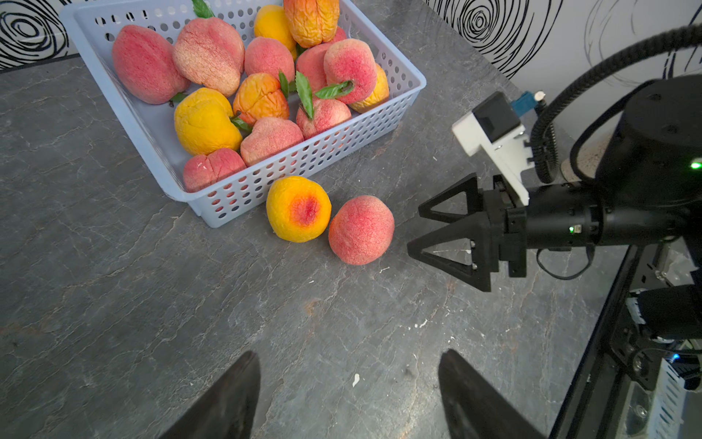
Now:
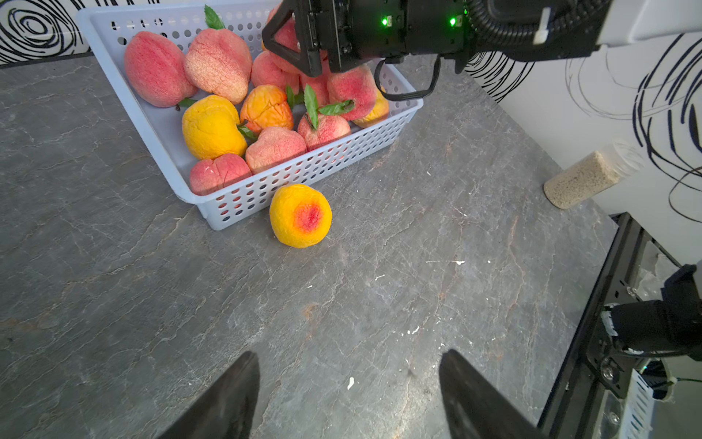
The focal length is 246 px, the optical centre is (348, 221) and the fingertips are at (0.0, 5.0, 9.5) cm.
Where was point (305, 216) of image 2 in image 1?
[301, 209]
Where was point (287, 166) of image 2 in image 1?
[281, 157]
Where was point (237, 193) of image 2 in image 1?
[230, 188]
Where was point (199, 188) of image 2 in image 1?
[192, 185]
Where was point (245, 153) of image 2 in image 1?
[239, 147]
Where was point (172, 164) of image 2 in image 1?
[163, 162]
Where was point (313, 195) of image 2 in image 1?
[309, 186]
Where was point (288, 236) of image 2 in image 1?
[285, 231]
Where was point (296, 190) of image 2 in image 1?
[291, 182]
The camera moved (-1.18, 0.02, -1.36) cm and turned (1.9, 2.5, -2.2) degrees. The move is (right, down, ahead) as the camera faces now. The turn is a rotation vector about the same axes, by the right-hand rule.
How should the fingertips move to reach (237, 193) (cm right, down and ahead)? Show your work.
Same point in image 1: (230, 188)
Lens distortion: small
With the camera's turn undone = (230, 188) rotated by (-1.9, -2.5, 2.2) degrees = (218, 191)
Parallax in x = 218 - 237 = -19 px
Pixels from centre = 218 - 348 = -130 px
Depth = (focal length * move right - pixels from centre * move ahead) / parallax = (246 * (-1.18) - (-130) * (-1.36)) / (-19) = (-290.28 - 176.8) / (-19) = -467.08 / (-19) = 24.6 cm
Right of the camera ~ -11.1 cm
Down from the camera ~ -2.6 cm
Offset = (right, down, depth) - fingertips = (-11.1, -2.6, 24.6) - (0.0, 5.0, 9.5) = (-11.1, -7.6, 15.1) cm
Between the fingers? no
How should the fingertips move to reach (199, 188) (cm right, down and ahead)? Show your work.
Same point in image 1: (192, 185)
Lens distortion: small
With the camera's turn undone = (192, 185) rotated by (-1.9, -2.5, 2.2) degrees = (179, 186)
Parallax in x = 179 - 199 = -20 px
Pixels from centre = 179 - 348 = -169 px
Depth = (focal length * move right - pixels from centre * move ahead) / parallax = (246 * (-1.18) - (-169) * (-1.36)) / (-20) = (-290.28 - 229.84) / (-20) = -520.12 / (-20) = 26.0 cm
Right of the camera ~ -15.8 cm
Down from the camera ~ -3.3 cm
Offset = (right, down, depth) - fingertips = (-15.8, -3.3, 26.0) - (0.0, 5.0, 9.5) = (-15.8, -8.3, 16.5) cm
Between the fingers? no
